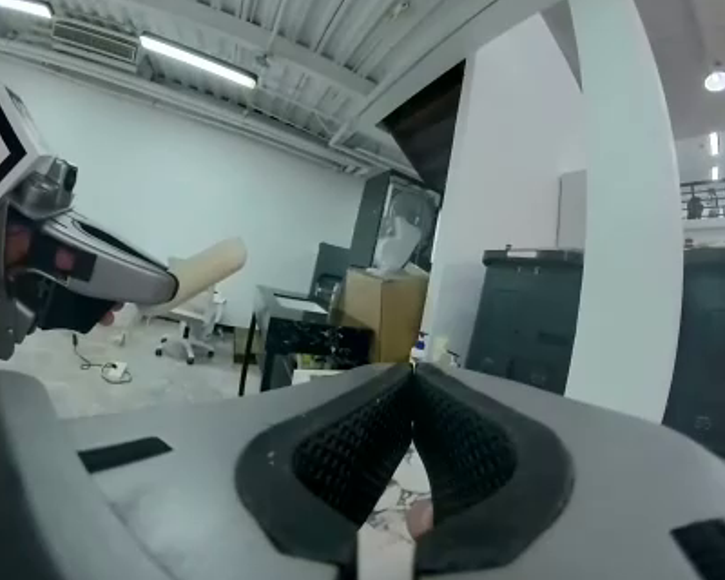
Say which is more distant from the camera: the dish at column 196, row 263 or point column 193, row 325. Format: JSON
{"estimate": "point column 193, row 325"}
